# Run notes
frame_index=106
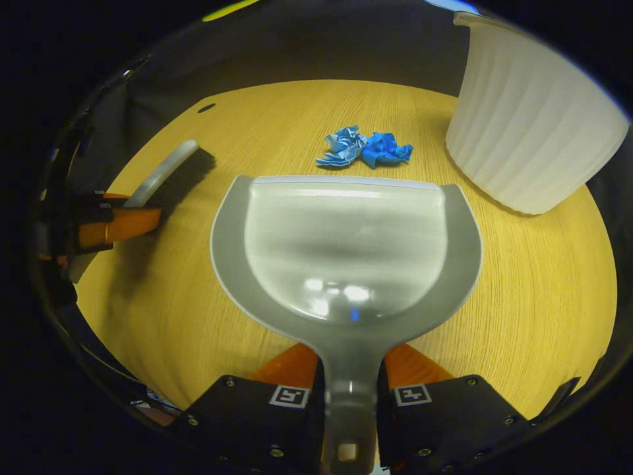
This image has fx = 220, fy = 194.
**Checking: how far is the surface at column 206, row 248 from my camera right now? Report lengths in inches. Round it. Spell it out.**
seven inches

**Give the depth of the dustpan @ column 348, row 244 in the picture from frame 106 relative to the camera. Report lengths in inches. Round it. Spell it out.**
six inches

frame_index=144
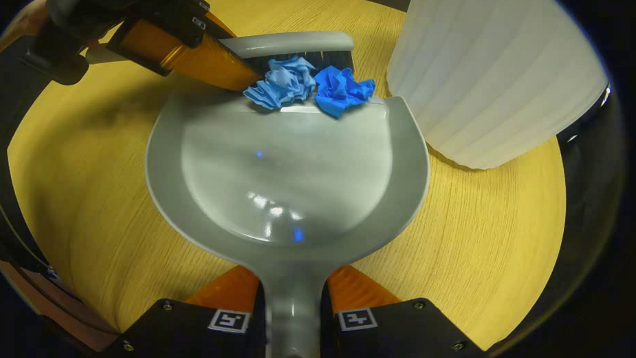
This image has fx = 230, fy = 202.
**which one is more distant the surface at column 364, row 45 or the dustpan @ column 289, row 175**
the surface at column 364, row 45

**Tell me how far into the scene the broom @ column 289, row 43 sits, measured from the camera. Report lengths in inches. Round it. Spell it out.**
six inches

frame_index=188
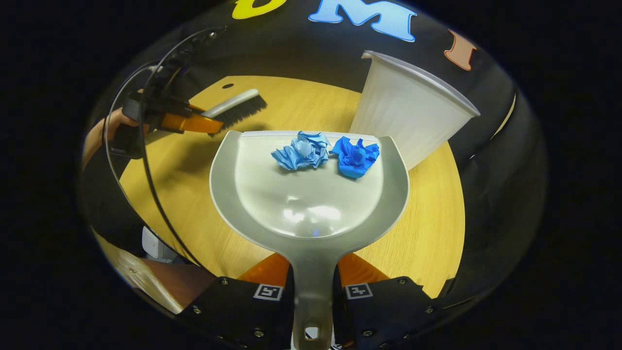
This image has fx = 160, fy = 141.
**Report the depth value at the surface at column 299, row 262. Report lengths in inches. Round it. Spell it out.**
four inches

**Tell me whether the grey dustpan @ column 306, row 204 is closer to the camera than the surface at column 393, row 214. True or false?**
false

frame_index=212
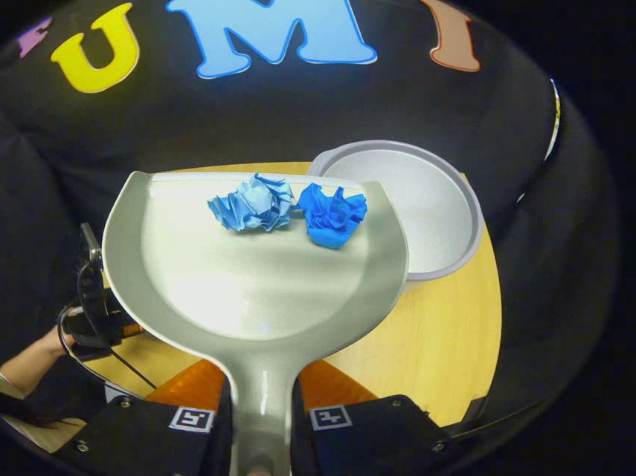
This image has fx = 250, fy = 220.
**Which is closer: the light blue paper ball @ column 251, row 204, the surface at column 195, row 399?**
the surface at column 195, row 399

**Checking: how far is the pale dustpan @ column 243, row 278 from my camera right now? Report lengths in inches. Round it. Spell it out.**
five inches

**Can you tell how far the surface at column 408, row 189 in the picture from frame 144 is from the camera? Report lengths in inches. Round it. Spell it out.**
five inches

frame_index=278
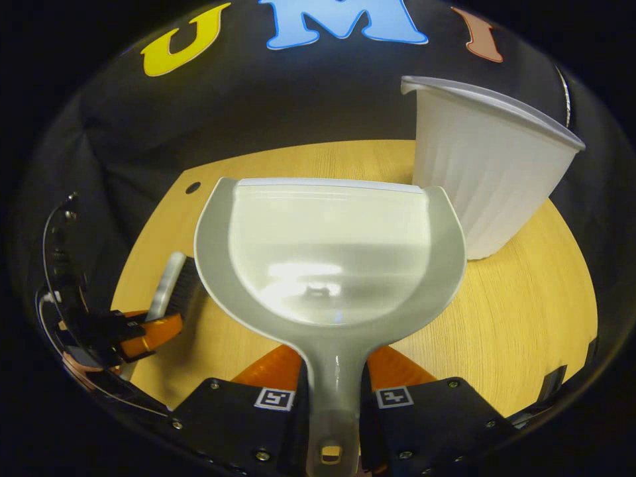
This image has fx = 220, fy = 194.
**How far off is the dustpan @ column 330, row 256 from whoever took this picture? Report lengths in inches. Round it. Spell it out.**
six inches

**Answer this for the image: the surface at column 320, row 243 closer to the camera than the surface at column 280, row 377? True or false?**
false

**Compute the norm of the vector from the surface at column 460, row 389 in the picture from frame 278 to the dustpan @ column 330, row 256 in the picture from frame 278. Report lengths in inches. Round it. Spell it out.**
five inches

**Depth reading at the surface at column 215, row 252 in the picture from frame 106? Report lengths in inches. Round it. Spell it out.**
five inches

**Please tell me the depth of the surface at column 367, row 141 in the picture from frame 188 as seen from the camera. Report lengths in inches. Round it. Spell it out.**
seven inches

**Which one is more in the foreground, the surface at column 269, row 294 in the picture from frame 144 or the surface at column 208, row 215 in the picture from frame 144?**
the surface at column 269, row 294 in the picture from frame 144

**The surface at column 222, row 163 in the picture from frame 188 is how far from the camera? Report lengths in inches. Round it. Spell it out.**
five inches

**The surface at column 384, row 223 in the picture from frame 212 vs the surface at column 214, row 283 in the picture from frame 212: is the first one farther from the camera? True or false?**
true

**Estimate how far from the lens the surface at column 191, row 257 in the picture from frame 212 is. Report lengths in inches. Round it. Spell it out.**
five inches

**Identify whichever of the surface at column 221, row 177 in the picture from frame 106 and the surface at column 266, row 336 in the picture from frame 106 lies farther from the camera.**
the surface at column 221, row 177 in the picture from frame 106

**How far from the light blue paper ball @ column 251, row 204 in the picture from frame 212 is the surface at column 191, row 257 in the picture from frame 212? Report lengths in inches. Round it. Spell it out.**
two inches

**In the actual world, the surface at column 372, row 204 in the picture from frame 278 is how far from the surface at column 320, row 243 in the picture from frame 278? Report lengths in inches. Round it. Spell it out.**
two inches

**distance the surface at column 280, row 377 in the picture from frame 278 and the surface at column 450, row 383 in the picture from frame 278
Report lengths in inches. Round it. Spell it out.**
three inches

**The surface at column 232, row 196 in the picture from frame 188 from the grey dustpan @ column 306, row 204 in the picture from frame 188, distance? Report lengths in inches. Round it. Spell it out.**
three inches

